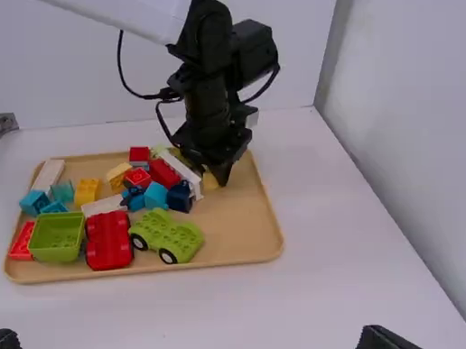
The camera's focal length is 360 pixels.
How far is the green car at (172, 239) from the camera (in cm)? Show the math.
Actual span: about 9.2 cm
Endpoints: (137, 222), (196, 251)
Span in pixels = sqrt((196 - 137)^2 + (251 - 222)^2) = 66 px
Depth = focal length * actual span / span in pixels = 360 * 9.2 / 66 = 50.2 cm
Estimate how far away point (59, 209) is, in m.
0.53
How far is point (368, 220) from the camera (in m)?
0.53
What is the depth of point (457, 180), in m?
0.43
